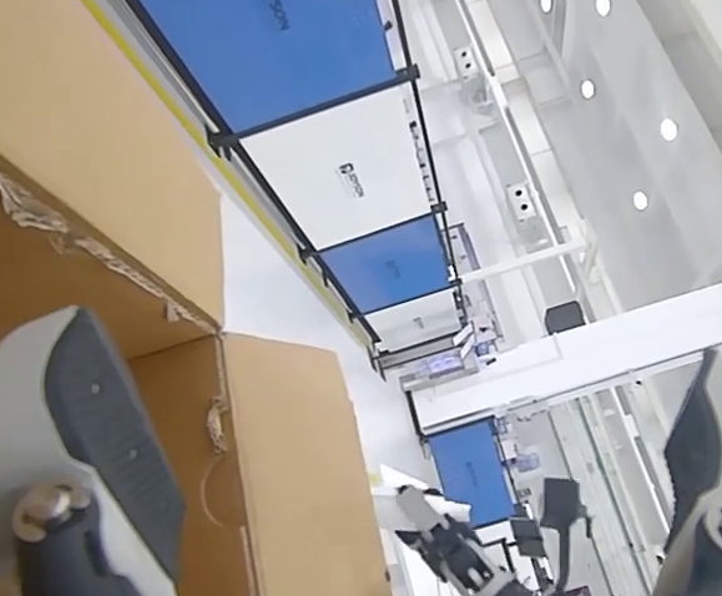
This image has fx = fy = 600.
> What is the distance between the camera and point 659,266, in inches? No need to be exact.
340 in.
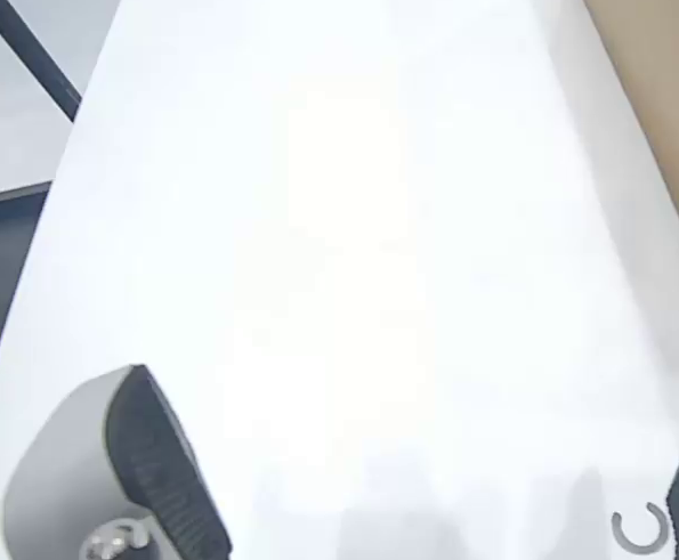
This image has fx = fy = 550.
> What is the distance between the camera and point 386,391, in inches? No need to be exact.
8 in.
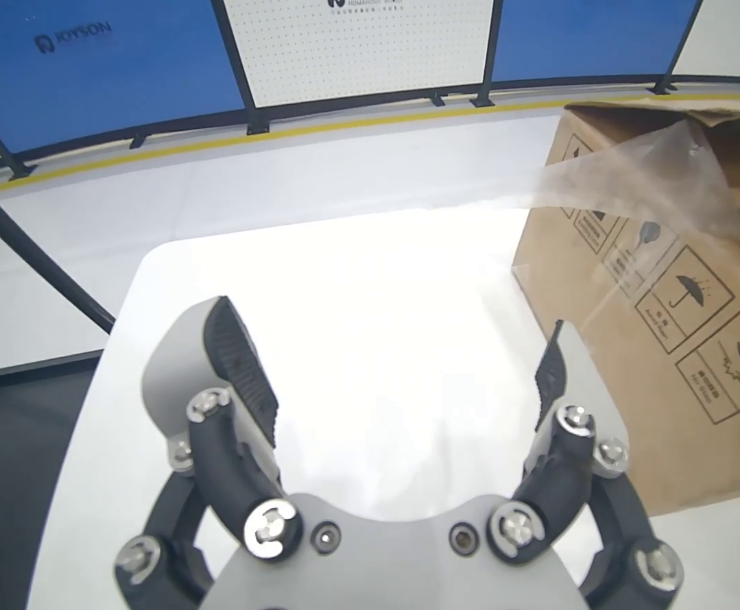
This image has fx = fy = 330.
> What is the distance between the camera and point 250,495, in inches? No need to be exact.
3 in.
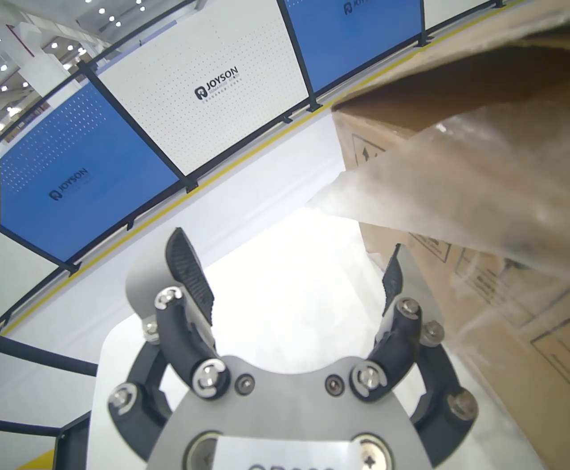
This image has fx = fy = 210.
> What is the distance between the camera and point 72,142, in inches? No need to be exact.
59 in.
